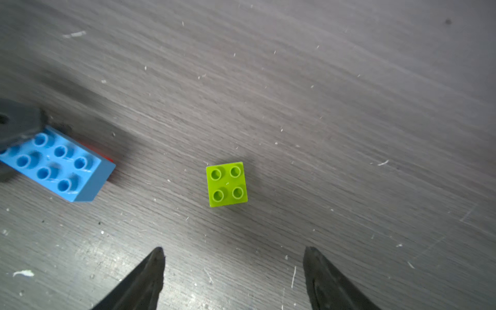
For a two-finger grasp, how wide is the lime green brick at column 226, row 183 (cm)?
3.0 centimeters.

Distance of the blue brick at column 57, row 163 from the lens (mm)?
126 millimeters.

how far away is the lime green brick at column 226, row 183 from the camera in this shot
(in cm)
13.8 centimeters.

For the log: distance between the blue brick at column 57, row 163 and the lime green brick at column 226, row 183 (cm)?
12.3 centimeters.

